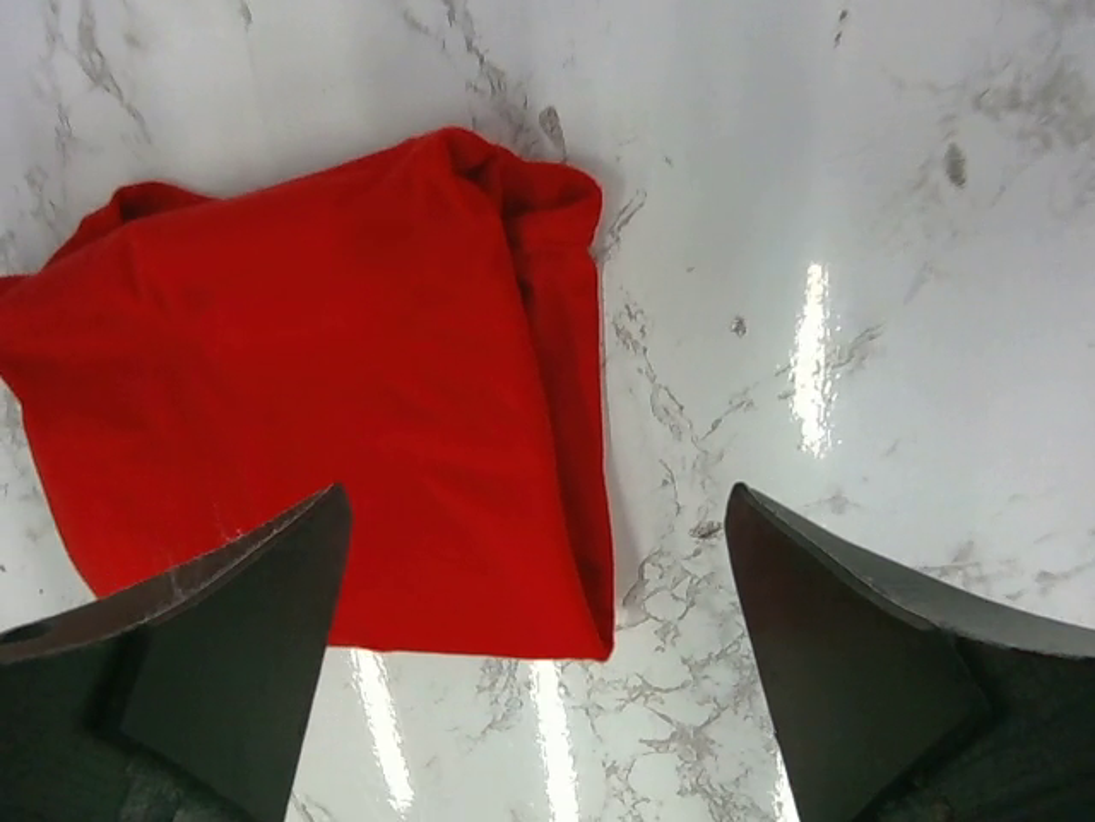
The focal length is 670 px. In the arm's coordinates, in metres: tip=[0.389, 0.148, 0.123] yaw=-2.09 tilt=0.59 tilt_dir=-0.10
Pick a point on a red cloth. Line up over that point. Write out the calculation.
Red cloth: pixel (373, 324)
Where the gripper would land: (617, 372)
Error right in the picture ≈ -0.086 m
Error up in the picture ≈ 0.020 m
Picture right, in the arm's axes = (cos(yaw), sin(yaw)) = (cos(-2.09), sin(-2.09)) = (-0.496, -0.868)
Picture up, in the arm's axes = (-sin(yaw), cos(yaw)) = (0.868, -0.496)
Move = error right × picture right + error up × picture up = -0.086 × (-0.496, -0.868) + 0.020 × (0.868, -0.496) = (0.060, 0.065) m
New position = tip + move = (0.389, 0.148) + (0.060, 0.065) = (0.449, 0.213) m
Length of the move = √(0.060² + 0.065²) = 0.088 m
Lined up to begin with (within 0.02 m)? 0.088 ≥ 0.02, so no
